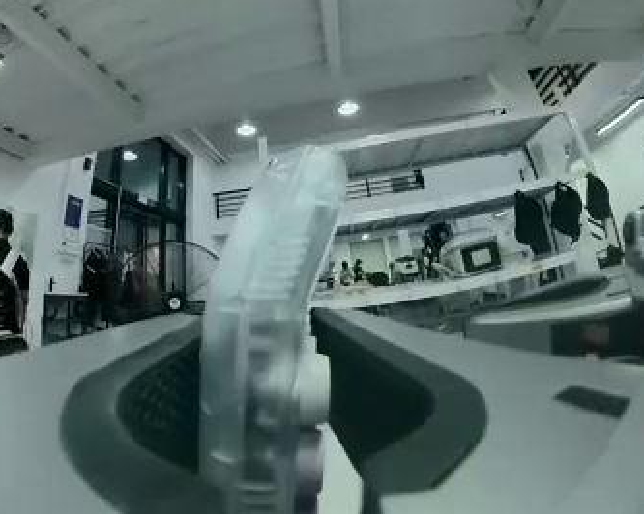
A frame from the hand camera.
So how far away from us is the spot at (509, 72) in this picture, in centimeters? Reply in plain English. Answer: The camera sees the spot at (509, 72) at a depth of 208.4 cm.
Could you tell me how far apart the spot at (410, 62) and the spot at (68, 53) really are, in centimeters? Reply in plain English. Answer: The direct distance between the spot at (410, 62) and the spot at (68, 53) works out to 280.3 cm.
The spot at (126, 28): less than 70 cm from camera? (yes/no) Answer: No.
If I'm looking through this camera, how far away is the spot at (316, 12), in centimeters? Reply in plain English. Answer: The spot at (316, 12) appears at a camera distance of 154.1 cm.
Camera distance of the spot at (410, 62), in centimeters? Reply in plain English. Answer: The spot at (410, 62) lies at roughly 214.3 cm from the camera.
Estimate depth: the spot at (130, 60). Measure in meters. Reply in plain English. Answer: The range from the camera to the spot at (130, 60) is 1.589 m.
